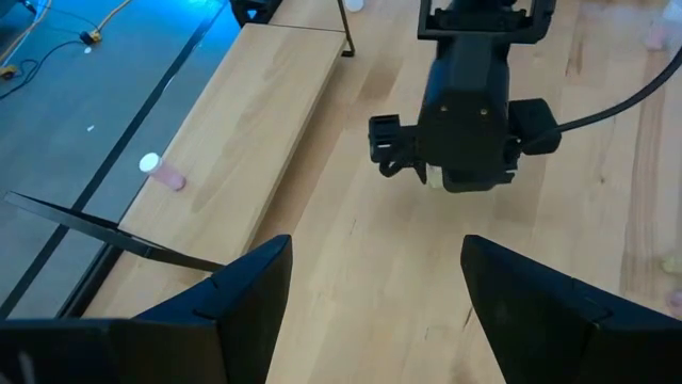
gap between jaw tips and the pink bottle near (x=155, y=166)? (Unit: centimeters)
roughly 41.3 cm
